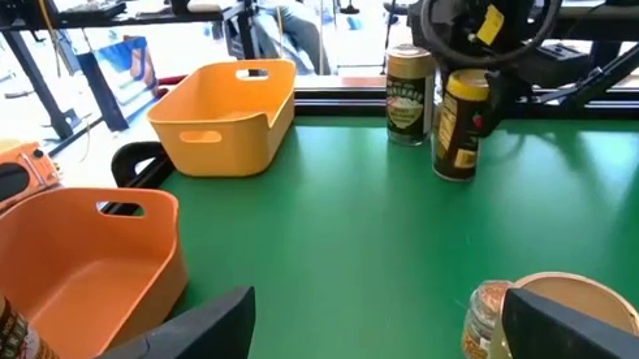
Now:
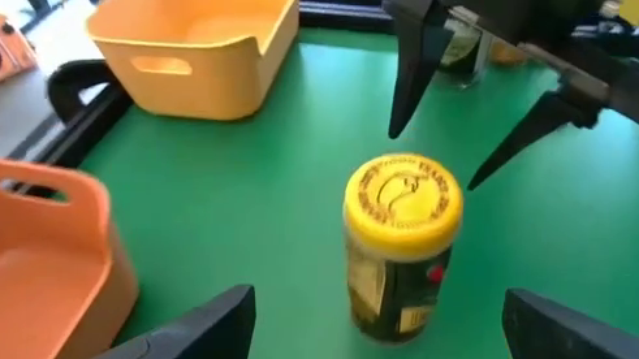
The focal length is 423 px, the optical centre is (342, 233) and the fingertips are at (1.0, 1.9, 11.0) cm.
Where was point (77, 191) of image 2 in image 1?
[155, 203]
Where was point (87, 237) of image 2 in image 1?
[156, 242]
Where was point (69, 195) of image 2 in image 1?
[147, 208]
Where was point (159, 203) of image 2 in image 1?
[198, 231]
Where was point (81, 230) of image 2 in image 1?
[151, 238]
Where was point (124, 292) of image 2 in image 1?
[178, 280]
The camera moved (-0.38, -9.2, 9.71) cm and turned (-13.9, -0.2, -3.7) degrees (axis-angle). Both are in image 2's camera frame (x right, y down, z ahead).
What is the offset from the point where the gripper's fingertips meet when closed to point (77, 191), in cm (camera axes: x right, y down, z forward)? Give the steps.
In image 1: (155, 203)
Lens distortion: small
Corrected for the turn = (155, 203) rotated by (13.9, 0.2, 3.7) degrees = (153, 83)
Disparity in y = 83 - 191 = -108 px
Pixels from centre = 83 - 233 = -150 px
Depth = (focal length × move down - pixels from centre × move ahead) / disparity = (423 × (-9.2) - (-150) × 9.71) / (-108) = (-3891.6 - (-1456.5)) / (-108) = -2435.1 / (-108) = 22.5 cm
Right of the camera = (x - centre x) × depth / focal length = (77 - 342) × 22.5 / 423 = -14.1 cm
Down from the camera = (y - centre y) × depth / focal length = (191 - 233) × 22.5 / 423 = -2.2 cm
Offset = (right, down, depth) - fingertips = (-14.1, -2.2, 22.5) - (1.0, 1.9, 11.0) = (-15.1, -4.1, 11.5) cm
Between the fingers? no
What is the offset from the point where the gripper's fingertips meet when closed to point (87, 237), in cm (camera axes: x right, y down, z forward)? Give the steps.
In image 1: (156, 242)
Lens distortion: small
Corrected for the turn = (156, 242) rotated by (13.9, 0.2, 3.7) degrees = (156, 125)
Disparity in y = 125 - 237 = -112 px
Pixels from centre = 125 - 233 = -108 px
Depth = (focal length × move down - pixels from centre × move ahead) / disparity = (423 × (-9.2) - (-108) × 9.71) / (-112) = (-3891.6 - (-1048.68)) / (-112) = -2842.92 / (-112) = 25.4 cm
Right of the camera = (x - centre x) × depth / focal length = (87 - 342) × 25.4 / 423 = -15.3 cm
Down from the camera = (y - centre y) × depth / focal length = (237 - 233) × 25.4 / 423 = 0.2 cm
Offset = (right, down, depth) - fingertips = (-15.3, 0.2, 25.4) - (1.0, 1.9, 11.0) = (-16.3, -1.7, 14.4) cm
Between the fingers? no
